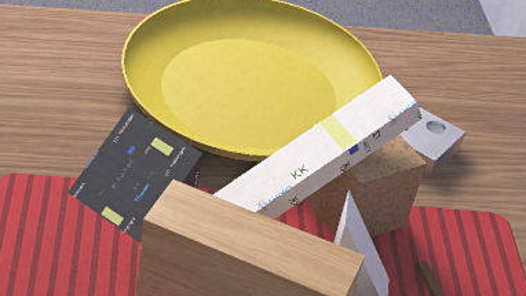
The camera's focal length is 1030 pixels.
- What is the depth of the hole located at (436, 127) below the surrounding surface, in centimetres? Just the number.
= 0.5
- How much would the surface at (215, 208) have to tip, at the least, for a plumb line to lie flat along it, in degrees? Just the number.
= 90
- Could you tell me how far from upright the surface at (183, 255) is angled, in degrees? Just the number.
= 0
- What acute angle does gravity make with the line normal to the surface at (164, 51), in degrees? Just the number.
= 21
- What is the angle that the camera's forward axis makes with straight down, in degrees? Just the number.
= 50
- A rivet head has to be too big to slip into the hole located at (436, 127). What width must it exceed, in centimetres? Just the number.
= 2.1
